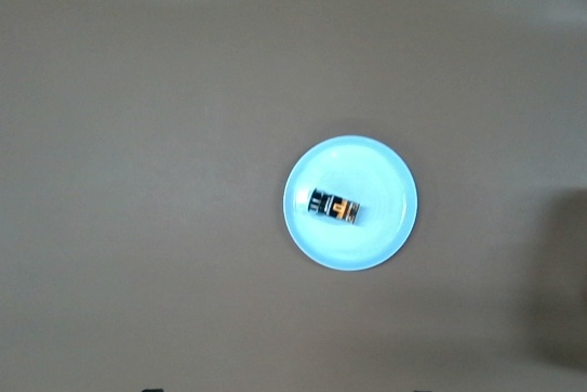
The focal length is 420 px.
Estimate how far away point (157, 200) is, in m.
0.616
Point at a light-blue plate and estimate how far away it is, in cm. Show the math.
Position in the image: (358, 169)
Edge pixels: (350, 135), (350, 270)
Size in the image = 270 - 135 = 135 px
Physical size ~ 18.7 cm
Depth = focal length * physical size / size in the image = 420 * 18.7 / 135 = 58.2 cm
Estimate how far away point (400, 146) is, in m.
0.594
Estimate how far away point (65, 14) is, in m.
0.607
